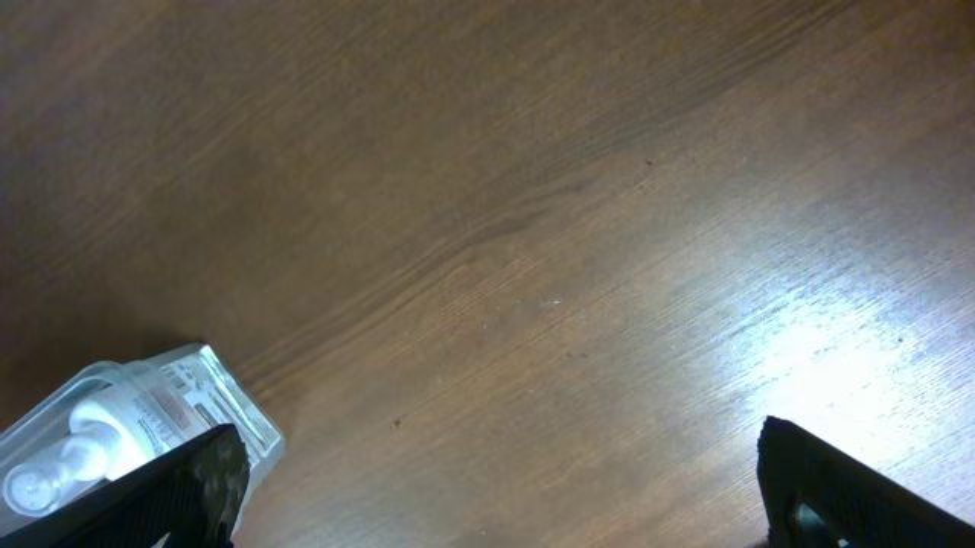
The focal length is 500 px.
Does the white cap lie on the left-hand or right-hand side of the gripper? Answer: Should be left.
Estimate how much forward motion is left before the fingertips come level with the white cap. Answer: Roughly 5.1 in ahead of the tips.
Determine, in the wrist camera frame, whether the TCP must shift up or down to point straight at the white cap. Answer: Down from the camera's view.
